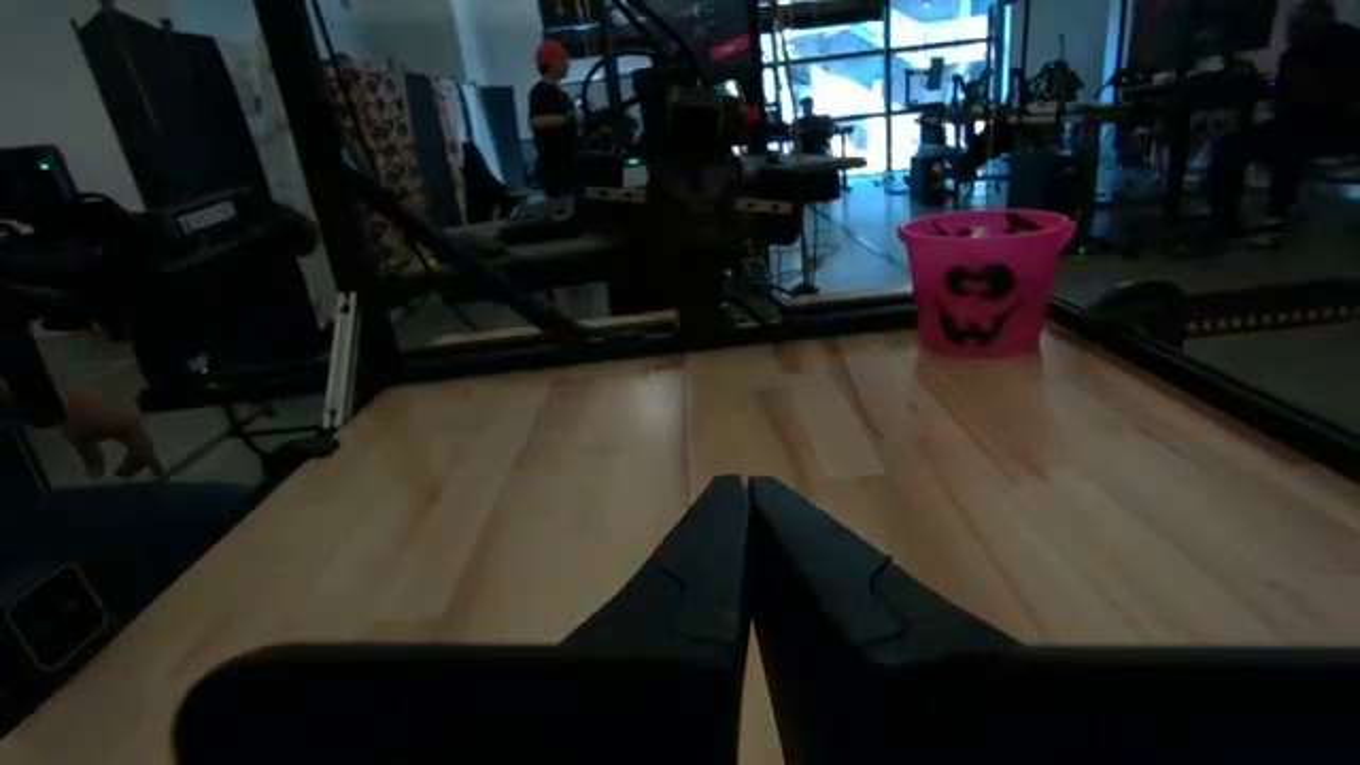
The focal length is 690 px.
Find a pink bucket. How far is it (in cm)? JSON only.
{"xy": [984, 253], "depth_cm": 60.2}
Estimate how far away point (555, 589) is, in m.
0.39
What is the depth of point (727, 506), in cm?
9.3
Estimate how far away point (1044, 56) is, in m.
4.46
